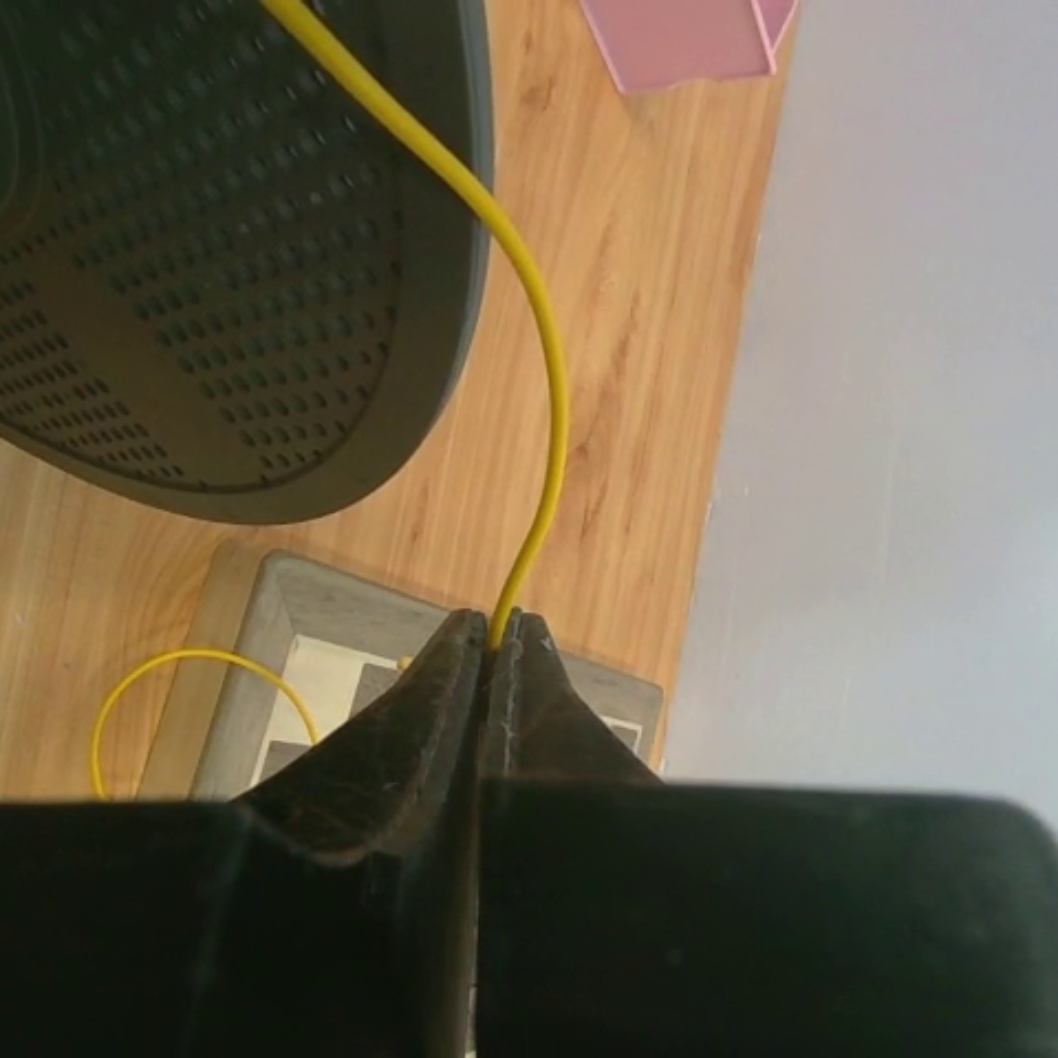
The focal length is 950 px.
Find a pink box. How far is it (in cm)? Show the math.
Position in the image: (675, 42)
Edge pixels: (600, 47), (776, 47)
Size in pixels = 776 − 600 = 176 px
Physical size ≈ 7.9 cm
Distance = focal length × physical size / size in pixels = 950 × 7.9 / 176 = 42.6 cm
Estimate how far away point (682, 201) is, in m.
0.502
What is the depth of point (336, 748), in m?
0.091
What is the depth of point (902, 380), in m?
0.528
